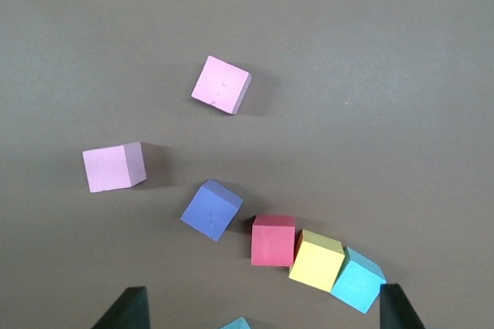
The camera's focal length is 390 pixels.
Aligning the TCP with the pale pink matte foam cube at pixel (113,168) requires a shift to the left.
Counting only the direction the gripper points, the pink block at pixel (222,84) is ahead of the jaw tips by 38.6 cm.
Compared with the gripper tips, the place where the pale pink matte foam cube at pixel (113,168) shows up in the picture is higher.
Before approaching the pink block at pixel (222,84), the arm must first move 7.9 cm to the left and 10.0 cm up.
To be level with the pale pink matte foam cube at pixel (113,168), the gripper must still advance 38.4 cm.
